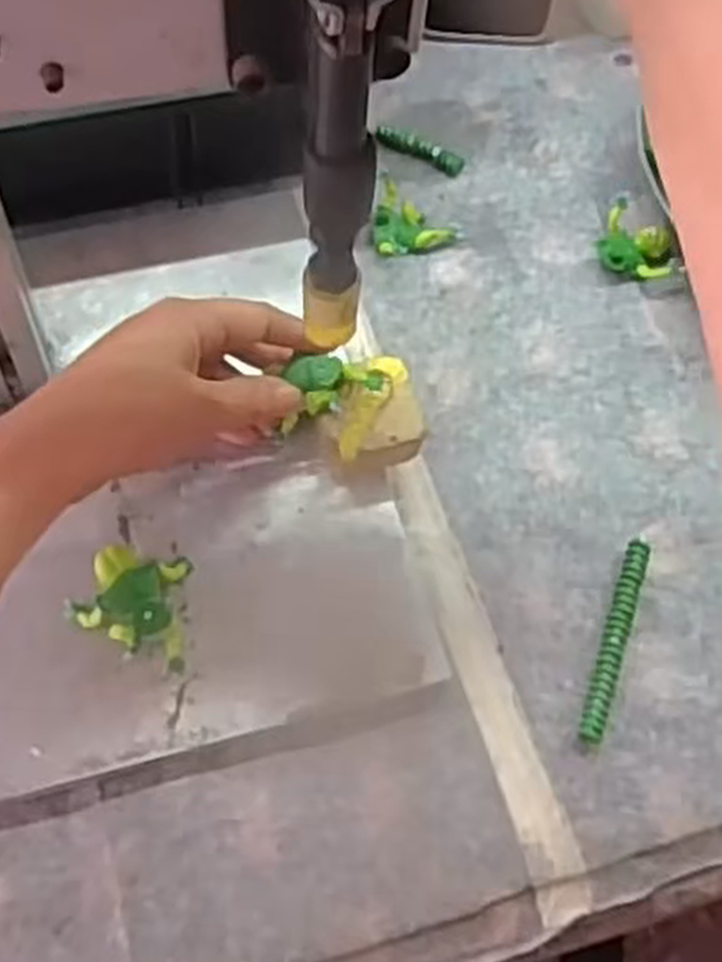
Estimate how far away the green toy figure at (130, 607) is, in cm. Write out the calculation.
Endpoints: (70, 606), (183, 651)
Real size ≈ 4.7 cm
Size in pixels = √((183 - 70)² + (651 - 606)²) = 122 px
Focal length ≈ 1070 px
Distance = focal length · real size / size in pixels = 1070 · 4.7 / 122 = 41.2 cm
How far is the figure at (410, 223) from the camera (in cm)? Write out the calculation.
Endpoints: (370, 233), (457, 233)
Real size ≈ 4.3 cm
Size in pixels = 457 - 370 = 87 px
Distance = focal length · real size / size in pixels = 1070 · 4.3 / 87 = 52.9 cm
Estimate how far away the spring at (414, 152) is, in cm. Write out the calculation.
Endpoints: (374, 131), (463, 170)
Real size ≈ 5.1 cm
Size in pixels = √((463 - 374)² + (170 - 131)²) = 97 px
Distance = focal length · real size / size in pixels = 1070 · 5.1 / 97 = 56.3 cm
